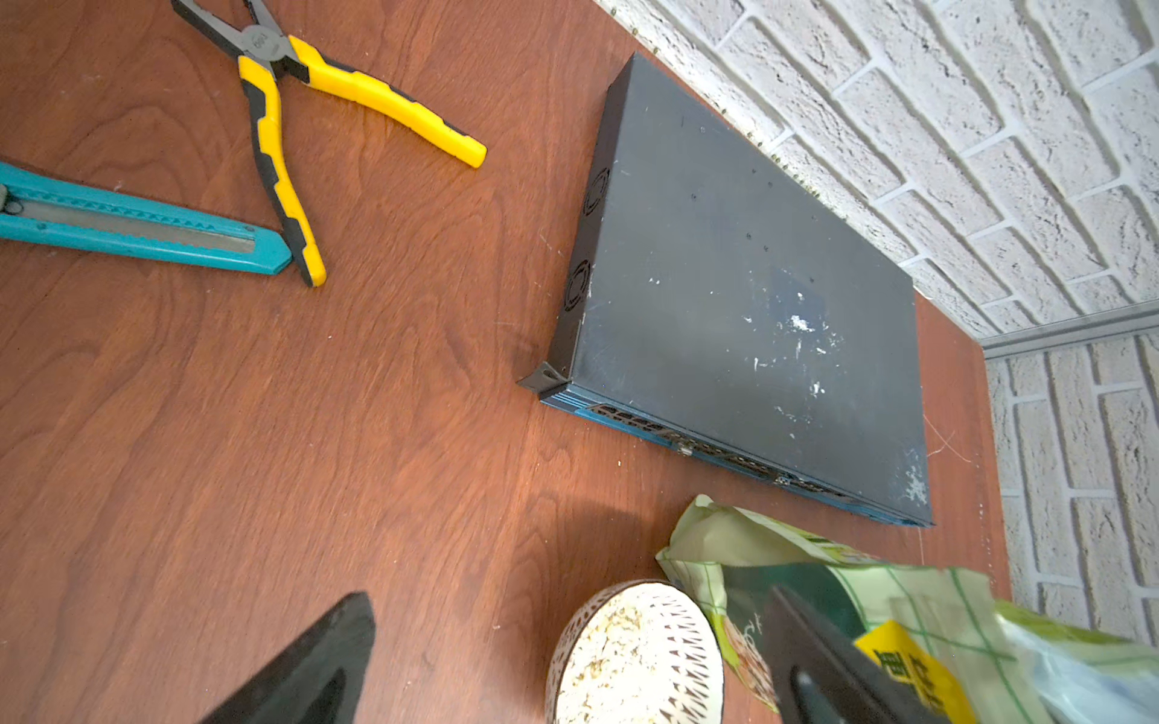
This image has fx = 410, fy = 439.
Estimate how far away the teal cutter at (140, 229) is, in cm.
19.8
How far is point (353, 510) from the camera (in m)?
0.223
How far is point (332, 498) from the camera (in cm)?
21.9
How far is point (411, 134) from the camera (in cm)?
28.1
